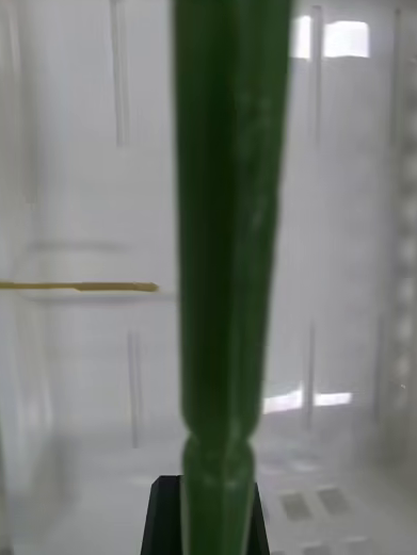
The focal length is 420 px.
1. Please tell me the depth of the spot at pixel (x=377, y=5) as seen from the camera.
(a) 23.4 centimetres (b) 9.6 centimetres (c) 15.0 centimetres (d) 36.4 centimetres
a
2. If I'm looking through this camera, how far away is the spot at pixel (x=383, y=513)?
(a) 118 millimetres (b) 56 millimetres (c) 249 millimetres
c
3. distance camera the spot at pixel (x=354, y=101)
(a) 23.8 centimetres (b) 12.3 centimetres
a
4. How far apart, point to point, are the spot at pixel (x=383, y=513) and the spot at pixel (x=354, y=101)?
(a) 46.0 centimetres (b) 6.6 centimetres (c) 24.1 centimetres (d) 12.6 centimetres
c
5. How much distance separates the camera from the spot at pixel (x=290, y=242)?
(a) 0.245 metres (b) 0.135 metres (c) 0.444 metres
a
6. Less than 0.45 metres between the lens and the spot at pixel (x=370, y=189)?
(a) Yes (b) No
a
